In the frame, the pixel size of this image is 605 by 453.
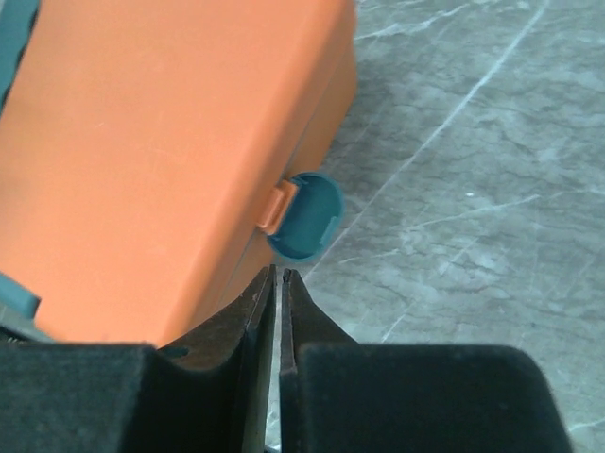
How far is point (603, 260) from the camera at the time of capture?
0.29 meters

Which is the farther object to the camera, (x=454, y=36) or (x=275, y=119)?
(x=454, y=36)

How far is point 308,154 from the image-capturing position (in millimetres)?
247

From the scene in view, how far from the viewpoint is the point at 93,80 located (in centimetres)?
17.9

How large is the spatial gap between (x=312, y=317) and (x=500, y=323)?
0.26 meters

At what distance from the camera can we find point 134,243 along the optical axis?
7.10 inches

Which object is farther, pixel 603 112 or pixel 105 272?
pixel 603 112

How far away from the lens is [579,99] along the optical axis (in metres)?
0.29

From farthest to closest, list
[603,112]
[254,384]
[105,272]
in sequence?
[603,112]
[105,272]
[254,384]

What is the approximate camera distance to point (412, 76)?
30.4 centimetres

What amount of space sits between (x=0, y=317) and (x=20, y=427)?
17.69 inches

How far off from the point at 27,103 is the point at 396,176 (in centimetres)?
23.5

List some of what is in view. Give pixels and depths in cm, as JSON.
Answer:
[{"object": "round teal latch", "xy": [307, 217], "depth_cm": 21.2}, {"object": "kit", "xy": [141, 151], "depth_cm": 17.7}]

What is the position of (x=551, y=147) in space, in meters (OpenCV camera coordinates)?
(0.176, -0.056, 0.292)

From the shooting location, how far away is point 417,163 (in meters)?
0.31

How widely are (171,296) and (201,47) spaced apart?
10.7 cm

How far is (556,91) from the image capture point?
0.946ft

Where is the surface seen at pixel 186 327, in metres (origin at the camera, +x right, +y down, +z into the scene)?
(-0.052, 0.045, 0.183)
